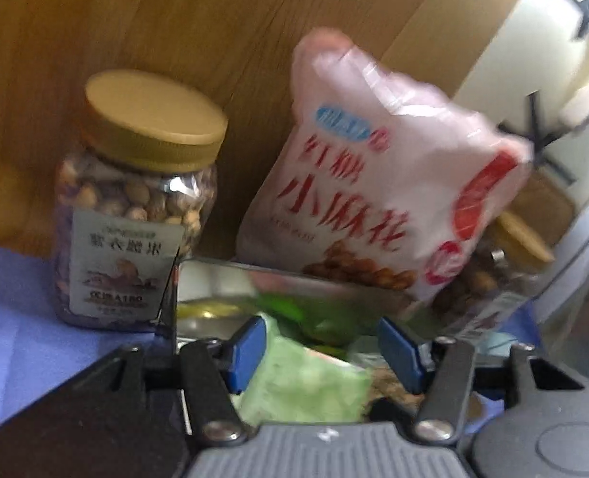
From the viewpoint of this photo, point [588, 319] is 44.4 centimeters away.
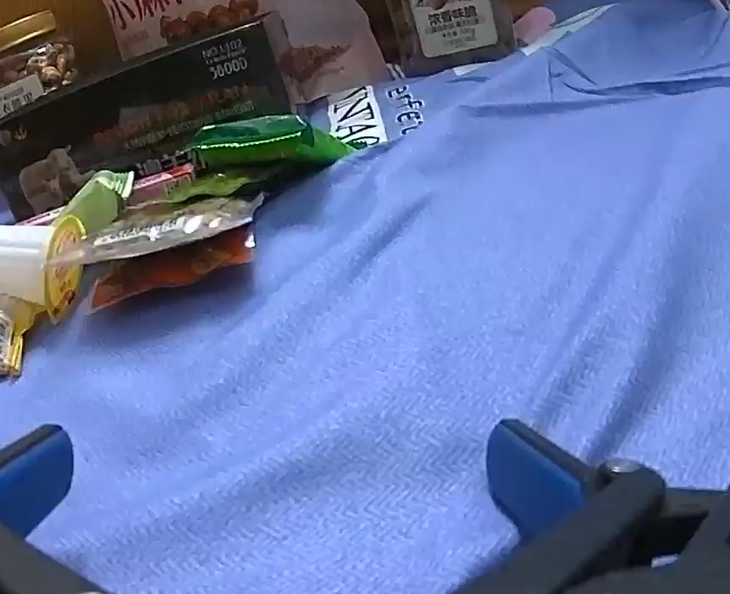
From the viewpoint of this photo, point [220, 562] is 13.8 centimeters away.
